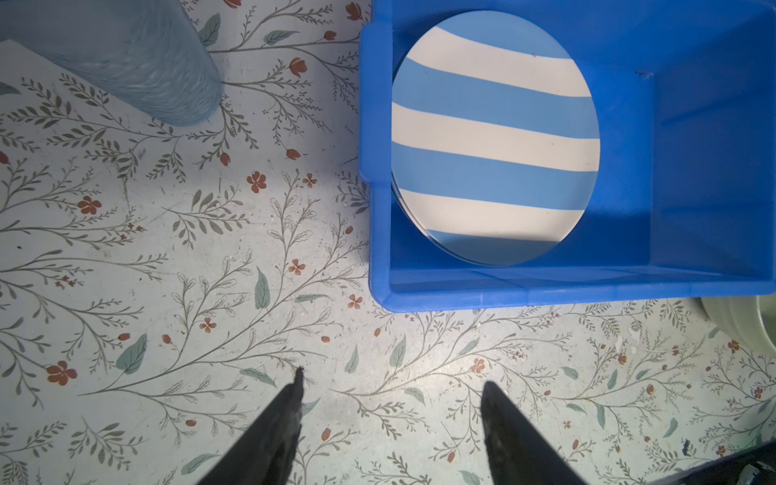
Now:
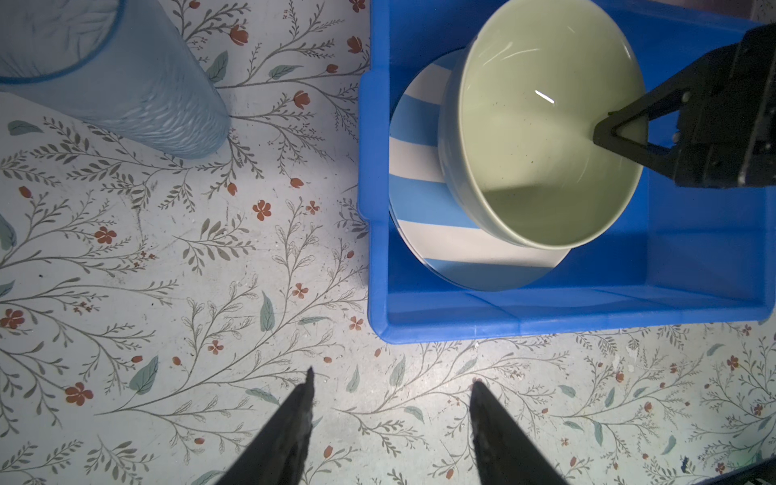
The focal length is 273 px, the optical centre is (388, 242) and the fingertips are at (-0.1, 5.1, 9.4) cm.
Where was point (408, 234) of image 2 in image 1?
[411, 205]
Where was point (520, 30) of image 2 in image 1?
out of view
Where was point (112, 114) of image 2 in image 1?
[91, 54]
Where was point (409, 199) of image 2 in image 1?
[412, 169]
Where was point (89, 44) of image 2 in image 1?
out of view
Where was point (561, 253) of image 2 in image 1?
[568, 226]
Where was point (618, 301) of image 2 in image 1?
[625, 276]
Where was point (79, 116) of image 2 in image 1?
[54, 55]
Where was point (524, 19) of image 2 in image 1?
out of view
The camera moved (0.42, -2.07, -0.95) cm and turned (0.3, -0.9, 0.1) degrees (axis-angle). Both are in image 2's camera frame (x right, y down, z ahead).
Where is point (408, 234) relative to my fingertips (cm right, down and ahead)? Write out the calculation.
Match in image 1: (411, 205)
Lens distortion: small, but non-square pixels can throw off triangulation
Depth ≈ 22.8 cm
Right of the camera = (x − centre x) × depth ÷ focal length = (408 − 388) × 22.8 ÷ 273 = 1.7 cm
Down from the camera = (y − centre y) × depth ÷ focal length = (234 − 242) × 22.8 ÷ 273 = -0.7 cm
Offset = (right, down, depth) − fingertips = (1.7, -0.7, 22.8) − (-0.1, 5.1, 9.4) = (1.8, -5.8, 13.4) cm
Between the fingers? no
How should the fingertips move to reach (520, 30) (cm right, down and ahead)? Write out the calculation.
Match in image 1: out of view, so can't triangulate
Depth ≈ 19.5 cm
Right of the camera ≈ 9.4 cm
Down from the camera ≈ -14.2 cm
Offset = (right, down, depth) − fingertips = (9.4, -14.2, 19.5) − (-0.1, 5.1, 9.4) = (9.5, -19.3, 10.1) cm
Between the fingers? no
